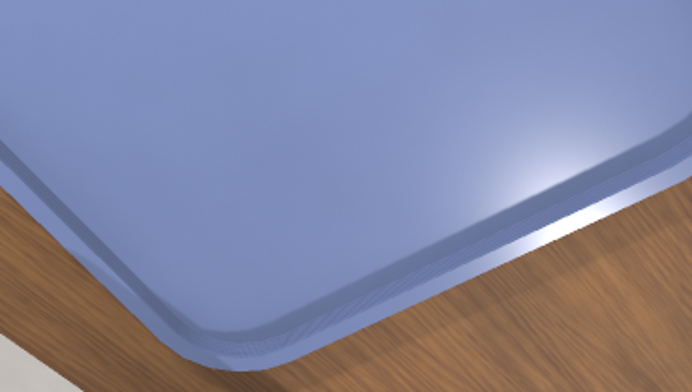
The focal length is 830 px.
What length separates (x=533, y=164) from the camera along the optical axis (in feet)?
0.94

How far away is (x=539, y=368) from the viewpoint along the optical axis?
351 mm

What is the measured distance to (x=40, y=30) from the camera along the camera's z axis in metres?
0.25

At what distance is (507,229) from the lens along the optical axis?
0.30 meters

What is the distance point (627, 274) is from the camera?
323 millimetres

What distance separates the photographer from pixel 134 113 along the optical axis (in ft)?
0.88

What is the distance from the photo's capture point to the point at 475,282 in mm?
322
